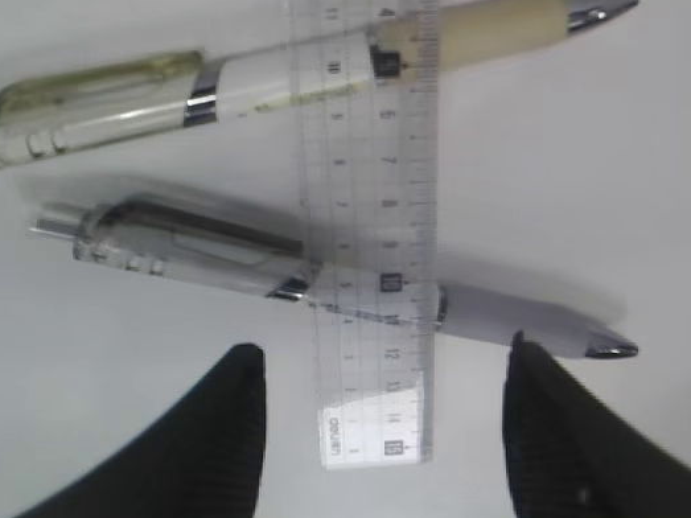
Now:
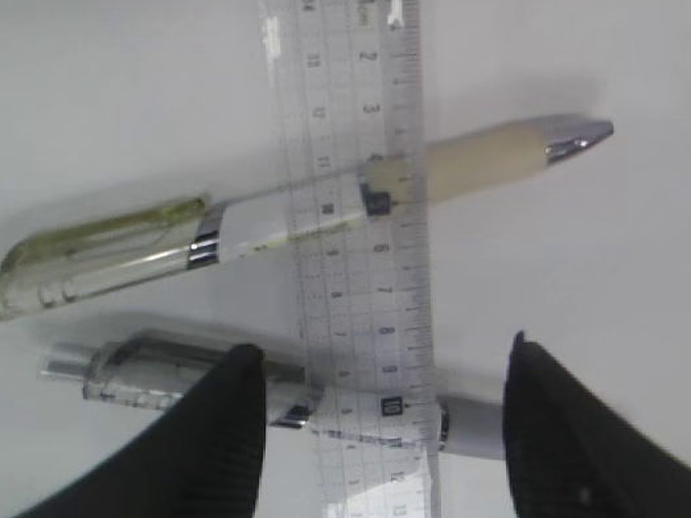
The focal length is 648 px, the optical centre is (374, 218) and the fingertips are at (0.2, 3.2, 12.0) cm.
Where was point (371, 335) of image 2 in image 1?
[373, 207]
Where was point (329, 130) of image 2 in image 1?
out of view
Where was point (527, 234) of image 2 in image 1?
[540, 111]
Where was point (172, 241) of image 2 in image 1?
[167, 95]
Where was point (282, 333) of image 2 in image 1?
[281, 200]
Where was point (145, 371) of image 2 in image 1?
[139, 235]
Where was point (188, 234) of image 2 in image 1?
[184, 88]
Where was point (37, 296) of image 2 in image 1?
[25, 146]
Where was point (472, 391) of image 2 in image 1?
[472, 274]
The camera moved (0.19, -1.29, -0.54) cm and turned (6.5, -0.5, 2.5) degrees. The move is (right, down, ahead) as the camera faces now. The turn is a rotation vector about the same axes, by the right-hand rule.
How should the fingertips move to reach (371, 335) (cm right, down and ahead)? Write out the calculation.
Match in image 1: (373, 207)
Lens distortion: small
Corrected for the turn = (373, 207) rotated by (-6.5, 0.5, -2.5) degrees = (380, 281)
Parallax in y = 281 - 335 = -54 px
Pixels from centre = 281 - 218 = 63 px
Depth = (focal length × move down - pixels from centre × move ahead) / parallax = (648 × (-1.29) - 63 × (-0.54)) / (-54) = (-835.92 - (-34.02)) / (-54) = -801.9 / (-54) = 14.8 cm
Right of the camera = (x - centre x) × depth / focal length = (371 - 374) × 14.8 / 648 = -0.1 cm
Down from the camera = (y - centre y) × depth / focal length = (335 - 218) × 14.8 / 648 = 2.7 cm
From the fingertips = (right, down, depth) - fingertips = (-0.1, 2.7, 14.8) - (0.2, 3.2, 12.0) = (-0.3, -0.5, 2.8) cm
If I closed now, would that point be between the fingertips? no
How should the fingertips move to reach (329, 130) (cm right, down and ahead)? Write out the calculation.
Match in image 1: out of view, so can't triangulate
Estimated depth ≈ 13.6 cm
Right of the camera = (x - centre x) × depth / focal length = (329 - 374) × 13.6 / 648 = -0.9 cm
Down from the camera = (y - centre y) × depth / focal length = (130 - 218) × 13.6 / 648 = -1.8 cm
From the fingertips = (right, down, depth) - fingertips = (-0.9, -1.8, 13.6) - (0.2, 3.2, 12.0) = (-1.1, -5.0, 1.6) cm
If I closed now, would that point be between the fingertips? no
